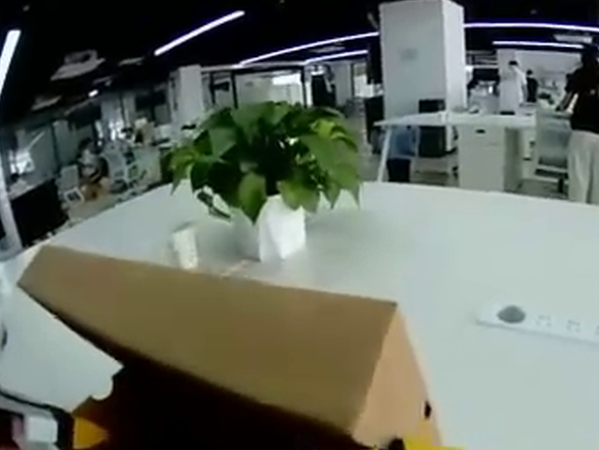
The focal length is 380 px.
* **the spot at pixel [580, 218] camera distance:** 70 cm
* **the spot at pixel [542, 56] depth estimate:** 485 cm
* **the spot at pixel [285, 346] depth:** 11 cm
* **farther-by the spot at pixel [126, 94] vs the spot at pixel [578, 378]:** 555 cm
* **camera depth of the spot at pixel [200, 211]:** 118 cm
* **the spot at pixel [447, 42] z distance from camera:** 469 cm
